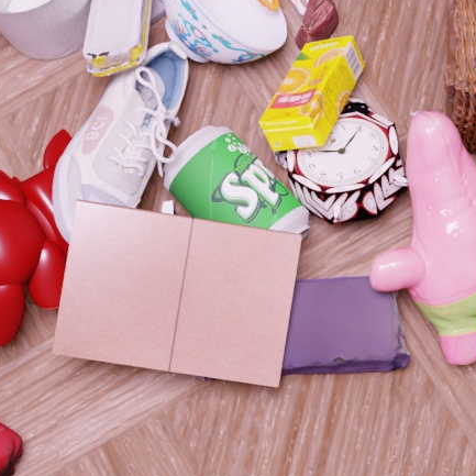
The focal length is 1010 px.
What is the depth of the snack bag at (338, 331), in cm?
96.3
